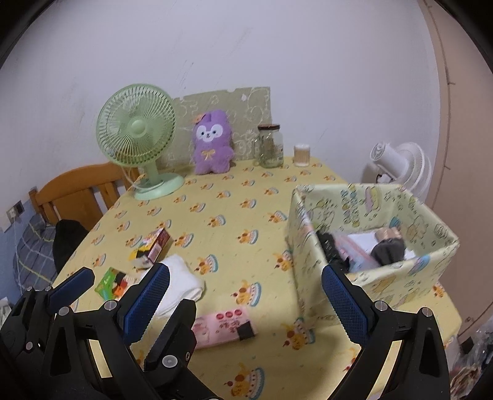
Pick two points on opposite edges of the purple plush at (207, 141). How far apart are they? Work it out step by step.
Real span ~ 12.5 cm
Edge pixels: (193, 143), (231, 140)
Apparent span = sqrt((231 - 193)**2 + (143 - 140)**2) = 38 px
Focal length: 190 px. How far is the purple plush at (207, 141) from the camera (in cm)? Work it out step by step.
Distance = focal length * real span / apparent span = 190 * 12.5 / 38 = 62.5 cm
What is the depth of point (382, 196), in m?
0.239
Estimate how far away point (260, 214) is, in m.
0.381
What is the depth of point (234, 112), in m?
0.619
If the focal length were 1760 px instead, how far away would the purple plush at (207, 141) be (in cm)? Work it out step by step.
Distance = focal length * real span / apparent span = 1760 * 12.5 / 38 = 578.9 cm
